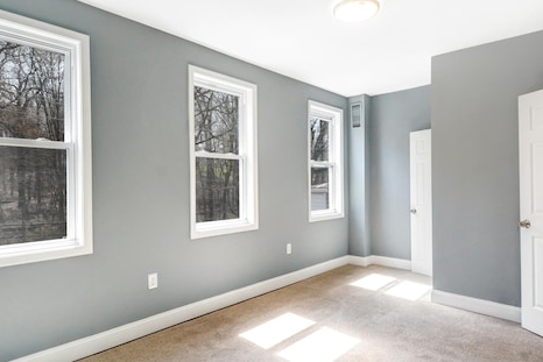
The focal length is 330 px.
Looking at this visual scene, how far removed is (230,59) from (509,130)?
2.91 metres

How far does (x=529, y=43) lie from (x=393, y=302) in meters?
2.88

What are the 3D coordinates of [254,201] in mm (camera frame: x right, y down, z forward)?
(-194, 245, 3888)

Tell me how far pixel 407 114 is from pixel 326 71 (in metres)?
1.55

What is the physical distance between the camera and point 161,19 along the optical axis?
2857 millimetres

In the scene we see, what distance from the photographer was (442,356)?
8.15 feet

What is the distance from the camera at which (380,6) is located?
2.63 m

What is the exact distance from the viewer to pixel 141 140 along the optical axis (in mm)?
2901

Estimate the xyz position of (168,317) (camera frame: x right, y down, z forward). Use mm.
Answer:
(-934, 1238, 3028)

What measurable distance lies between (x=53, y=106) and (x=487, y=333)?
4.01m

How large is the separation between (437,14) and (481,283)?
8.56 feet

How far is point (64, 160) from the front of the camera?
2.56 metres

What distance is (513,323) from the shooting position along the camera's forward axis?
3079 mm

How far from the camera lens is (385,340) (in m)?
2.76

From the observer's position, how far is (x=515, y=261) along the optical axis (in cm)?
315

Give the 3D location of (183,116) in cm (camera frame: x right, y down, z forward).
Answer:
(-84, -61, 320)

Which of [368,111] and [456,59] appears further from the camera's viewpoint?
[368,111]

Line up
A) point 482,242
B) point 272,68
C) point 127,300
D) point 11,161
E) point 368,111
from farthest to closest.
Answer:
point 368,111 → point 272,68 → point 482,242 → point 127,300 → point 11,161

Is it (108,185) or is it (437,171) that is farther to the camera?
(437,171)

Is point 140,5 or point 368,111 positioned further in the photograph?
point 368,111

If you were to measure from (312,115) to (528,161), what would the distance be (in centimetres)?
278

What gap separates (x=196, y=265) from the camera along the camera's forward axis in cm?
329

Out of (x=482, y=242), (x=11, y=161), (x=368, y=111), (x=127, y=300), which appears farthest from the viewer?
(x=368, y=111)
